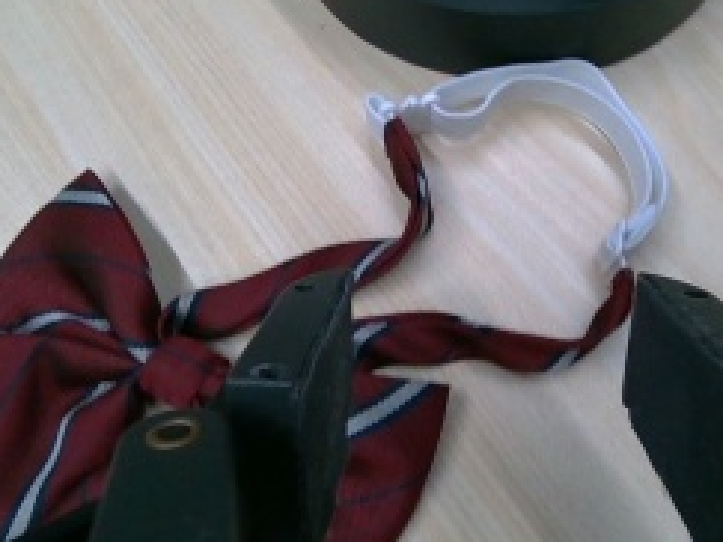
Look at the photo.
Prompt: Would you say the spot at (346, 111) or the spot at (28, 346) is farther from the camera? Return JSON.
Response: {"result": "spot at (346, 111)"}

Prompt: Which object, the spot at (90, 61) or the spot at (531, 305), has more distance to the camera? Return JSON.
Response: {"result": "spot at (90, 61)"}

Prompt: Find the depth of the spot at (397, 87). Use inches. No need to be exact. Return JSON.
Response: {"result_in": 8}

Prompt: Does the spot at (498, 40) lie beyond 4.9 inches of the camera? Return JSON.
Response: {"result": true}

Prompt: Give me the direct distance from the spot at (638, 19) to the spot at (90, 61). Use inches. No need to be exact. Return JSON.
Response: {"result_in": 7}

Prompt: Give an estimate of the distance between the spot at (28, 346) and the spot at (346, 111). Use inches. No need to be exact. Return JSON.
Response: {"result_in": 4}

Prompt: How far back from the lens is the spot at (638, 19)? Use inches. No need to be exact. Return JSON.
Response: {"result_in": 7}

